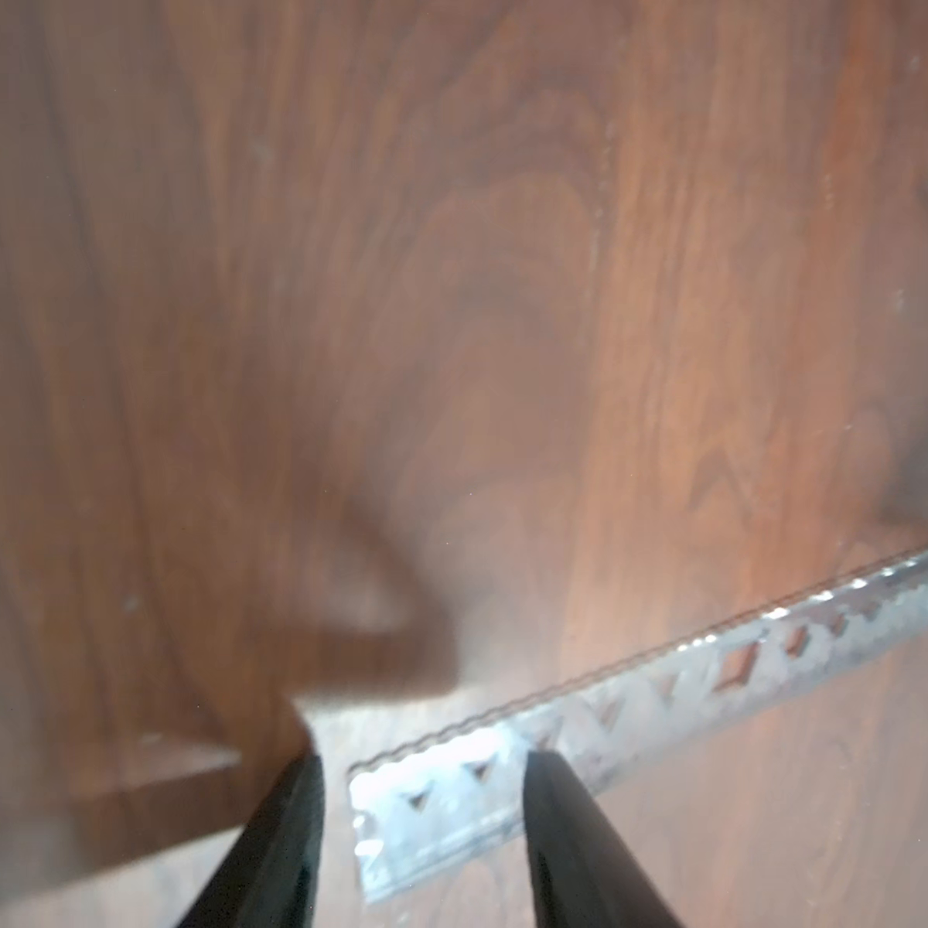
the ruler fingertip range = 0.021 meters
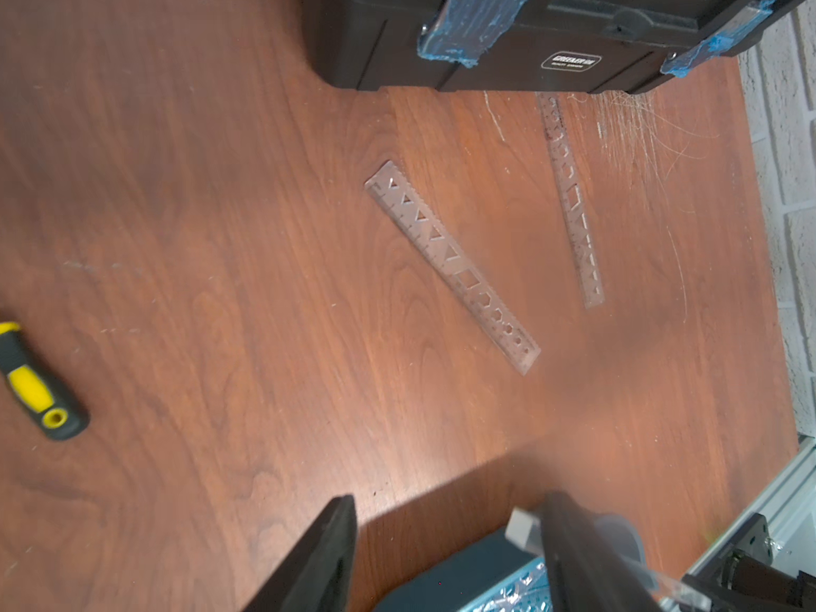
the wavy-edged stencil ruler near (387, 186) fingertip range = 0.232 meters
